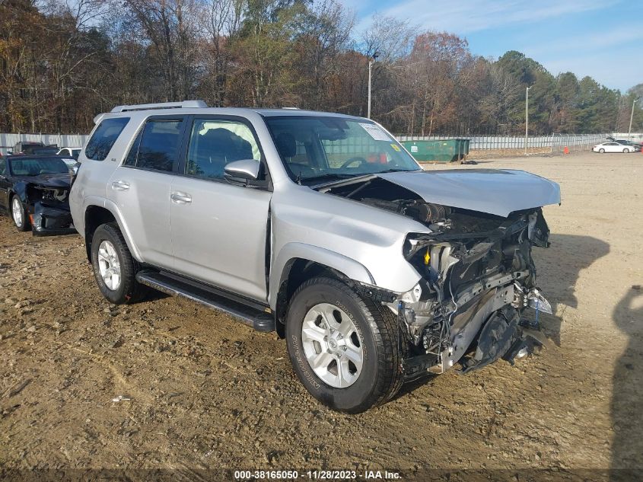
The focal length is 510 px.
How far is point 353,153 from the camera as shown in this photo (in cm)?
452

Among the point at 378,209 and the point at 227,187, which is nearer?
the point at 378,209

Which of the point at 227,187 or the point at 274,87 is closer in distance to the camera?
the point at 227,187

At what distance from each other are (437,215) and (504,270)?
0.83 m

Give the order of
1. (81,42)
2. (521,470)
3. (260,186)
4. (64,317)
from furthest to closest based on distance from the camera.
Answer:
(81,42)
(64,317)
(260,186)
(521,470)

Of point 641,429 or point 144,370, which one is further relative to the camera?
point 144,370

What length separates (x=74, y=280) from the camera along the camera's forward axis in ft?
21.7

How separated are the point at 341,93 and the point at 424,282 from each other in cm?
5936

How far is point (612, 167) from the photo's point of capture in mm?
29766

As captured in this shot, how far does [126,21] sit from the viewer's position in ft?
142

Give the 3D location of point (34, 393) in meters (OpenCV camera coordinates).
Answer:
(-2.08, 1.10, 3.69)

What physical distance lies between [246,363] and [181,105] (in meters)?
2.54

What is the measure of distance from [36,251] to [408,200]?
275 inches

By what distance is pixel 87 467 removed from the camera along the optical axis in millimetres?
2867

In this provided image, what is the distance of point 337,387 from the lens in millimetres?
3383

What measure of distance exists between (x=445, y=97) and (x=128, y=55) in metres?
44.5

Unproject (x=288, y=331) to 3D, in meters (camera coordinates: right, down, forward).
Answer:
(-0.23, 0.64, 3.60)

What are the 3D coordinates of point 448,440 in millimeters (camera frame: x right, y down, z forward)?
(782, 1226, 3141)

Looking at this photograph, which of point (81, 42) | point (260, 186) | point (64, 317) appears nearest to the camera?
point (260, 186)

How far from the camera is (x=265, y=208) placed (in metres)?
3.77

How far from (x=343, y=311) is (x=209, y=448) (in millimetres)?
1143

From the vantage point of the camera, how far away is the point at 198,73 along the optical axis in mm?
45969

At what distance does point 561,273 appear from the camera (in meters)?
6.73
